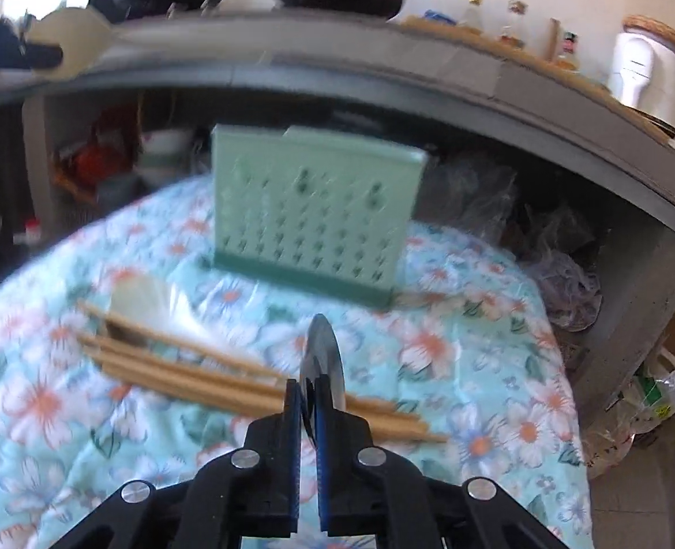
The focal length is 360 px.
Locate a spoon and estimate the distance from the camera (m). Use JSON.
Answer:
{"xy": [138, 297], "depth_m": 0.275}

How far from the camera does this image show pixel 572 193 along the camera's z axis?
0.662 meters

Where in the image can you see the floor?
[655,499]

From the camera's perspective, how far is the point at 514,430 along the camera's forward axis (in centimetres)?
23.4

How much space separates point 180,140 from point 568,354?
1.008 metres

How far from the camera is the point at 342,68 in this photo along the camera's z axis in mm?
403

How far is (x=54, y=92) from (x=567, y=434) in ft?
3.499

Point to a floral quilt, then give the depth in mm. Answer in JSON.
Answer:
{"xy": [19, 413], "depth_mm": 142}

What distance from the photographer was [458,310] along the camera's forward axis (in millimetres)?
339

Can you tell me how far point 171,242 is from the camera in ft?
1.190

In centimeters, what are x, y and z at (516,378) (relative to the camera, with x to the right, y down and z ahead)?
(16.4, 9.1, 28.4)

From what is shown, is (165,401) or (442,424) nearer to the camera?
(165,401)

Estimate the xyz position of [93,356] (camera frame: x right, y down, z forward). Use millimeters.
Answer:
(-175, 56, 206)

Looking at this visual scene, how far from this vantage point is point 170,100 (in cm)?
101.9

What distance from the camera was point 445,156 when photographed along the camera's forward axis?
26.62 inches

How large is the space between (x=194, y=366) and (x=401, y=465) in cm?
19.2

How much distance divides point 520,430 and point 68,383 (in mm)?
335

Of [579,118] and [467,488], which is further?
[579,118]

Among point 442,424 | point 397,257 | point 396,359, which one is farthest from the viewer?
point 397,257

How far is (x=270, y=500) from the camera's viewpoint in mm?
64
